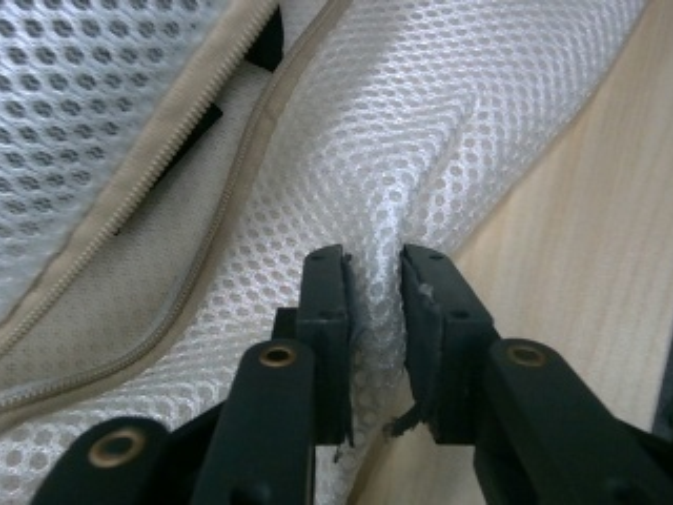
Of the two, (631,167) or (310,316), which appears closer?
(310,316)

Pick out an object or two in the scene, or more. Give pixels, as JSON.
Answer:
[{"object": "beige zipper", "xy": [131, 184]}]

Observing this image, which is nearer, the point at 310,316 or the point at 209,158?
the point at 310,316

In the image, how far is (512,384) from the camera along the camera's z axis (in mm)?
60

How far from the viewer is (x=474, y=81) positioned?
4.41 inches

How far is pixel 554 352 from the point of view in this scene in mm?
66

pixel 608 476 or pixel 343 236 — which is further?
pixel 343 236

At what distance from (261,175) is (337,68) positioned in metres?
0.035

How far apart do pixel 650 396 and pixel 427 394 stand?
6.4cm

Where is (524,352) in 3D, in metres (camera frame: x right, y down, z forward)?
(0.028, 0.015, 0.067)

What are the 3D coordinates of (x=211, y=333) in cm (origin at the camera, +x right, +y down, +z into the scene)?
(-2.7, 1.8, 9.9)

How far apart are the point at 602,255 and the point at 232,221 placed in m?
0.093

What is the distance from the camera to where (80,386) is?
9.3 centimetres

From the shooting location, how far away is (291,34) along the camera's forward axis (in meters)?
0.123

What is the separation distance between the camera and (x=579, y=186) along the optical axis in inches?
4.79

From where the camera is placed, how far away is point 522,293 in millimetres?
112

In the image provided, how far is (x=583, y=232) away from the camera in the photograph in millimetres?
117

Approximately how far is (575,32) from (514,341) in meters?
0.113
